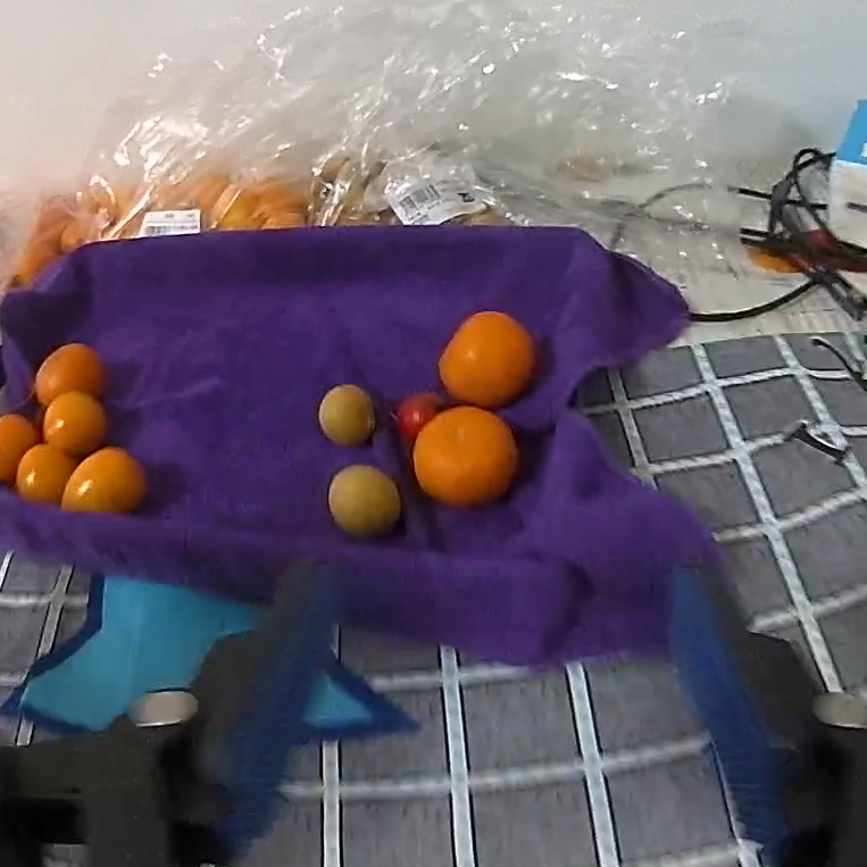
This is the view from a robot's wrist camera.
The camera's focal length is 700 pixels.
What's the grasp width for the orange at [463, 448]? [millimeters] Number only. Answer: 40
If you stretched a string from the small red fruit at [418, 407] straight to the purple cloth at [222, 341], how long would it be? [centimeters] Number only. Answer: 14.3
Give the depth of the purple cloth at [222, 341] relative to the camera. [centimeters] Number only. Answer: 36.4
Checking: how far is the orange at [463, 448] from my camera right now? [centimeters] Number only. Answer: 26.4
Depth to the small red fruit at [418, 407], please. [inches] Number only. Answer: 11.6
